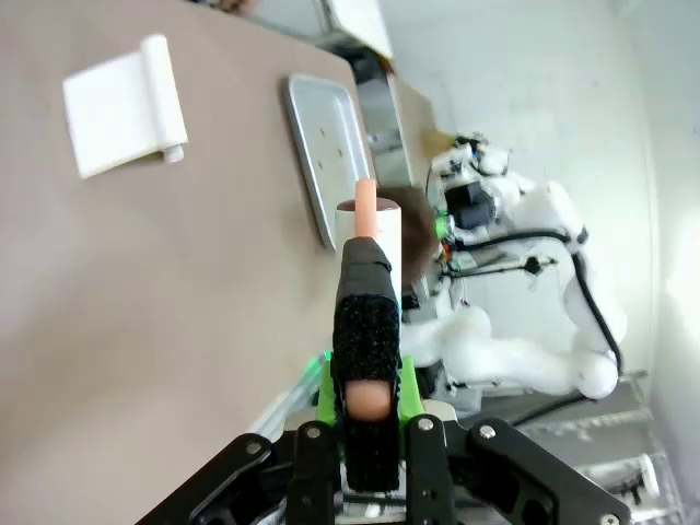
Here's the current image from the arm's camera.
Comparing point column 663, row 247 with point column 284, row 201, the object at greater depth is point column 663, row 247.
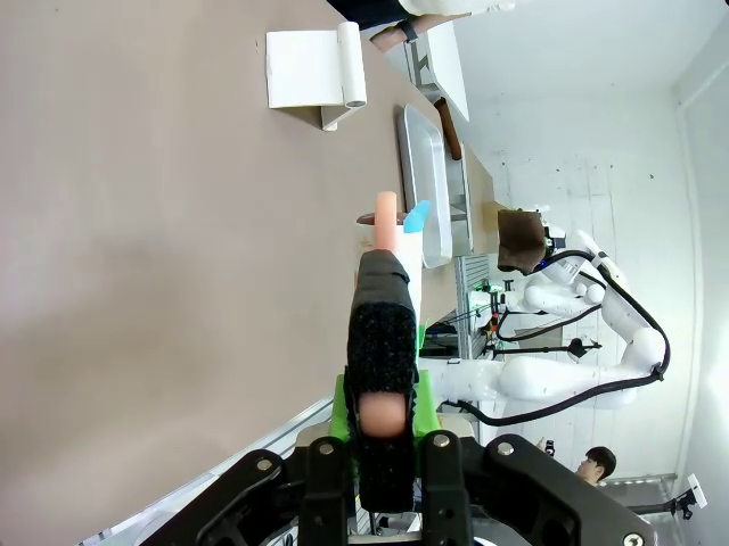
Comparing point column 357, row 451 with point column 62, row 85, the object at greater depth is point column 62, row 85.
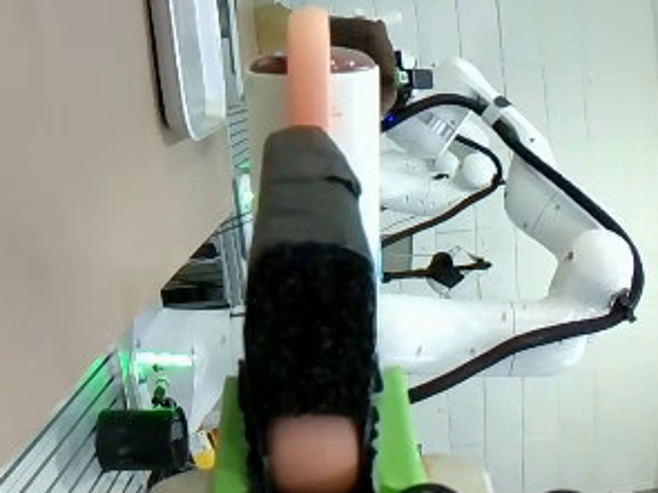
Comparing point column 563, row 54 with point column 208, row 416, the object at greater depth is point column 563, row 54.
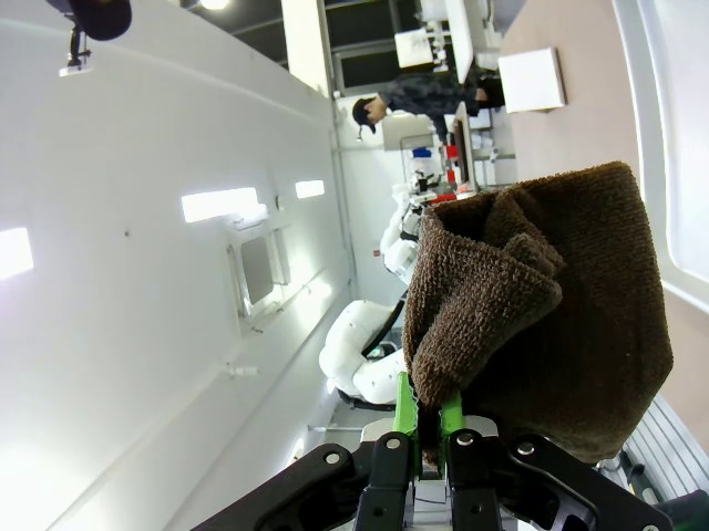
Comparing point column 223, row 278 with point column 124, row 154, the object at greater depth is point column 223, row 278.
